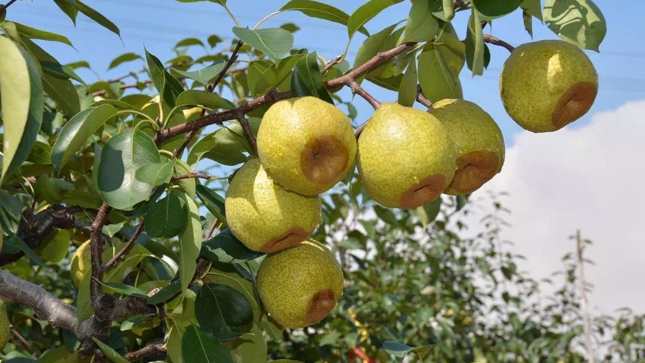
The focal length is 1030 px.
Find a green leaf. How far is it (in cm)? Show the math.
Pixel: (11, 93)
Opposite edges: (2, 178), (8, 39)
Apparent size = √((8 - 2)² + (178 - 39)²) = 139 px
Physical size ≈ 9.1 cm
Distance = focal length × physical size / apparent size = 1030 × 9.1 / 139 = 67.4 cm
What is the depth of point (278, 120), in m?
0.731
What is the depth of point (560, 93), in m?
0.759
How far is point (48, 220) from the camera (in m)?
1.053
